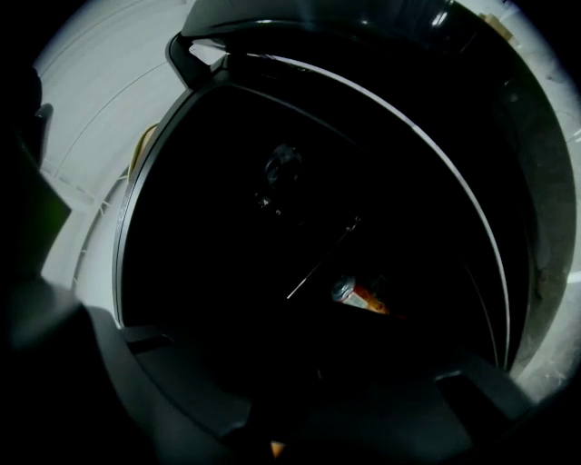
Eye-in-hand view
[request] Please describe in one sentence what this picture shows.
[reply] The picture shows a view down into a dark, rounded container resembling a bin, with a small orange and red object visible inside and dark gripper parts in the foreground.
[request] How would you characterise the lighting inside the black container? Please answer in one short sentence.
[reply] The interior is very dark, with most detail lost in shadow.
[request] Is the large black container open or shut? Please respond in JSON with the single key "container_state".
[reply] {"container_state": "open"}
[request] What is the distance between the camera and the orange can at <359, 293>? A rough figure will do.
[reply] 208 mm
